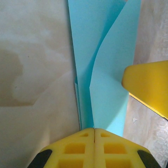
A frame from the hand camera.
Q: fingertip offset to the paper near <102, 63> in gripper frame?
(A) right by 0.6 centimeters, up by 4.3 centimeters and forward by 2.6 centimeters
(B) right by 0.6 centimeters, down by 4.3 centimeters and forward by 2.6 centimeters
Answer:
(A) right by 0.6 centimeters, up by 4.3 centimeters and forward by 2.6 centimeters
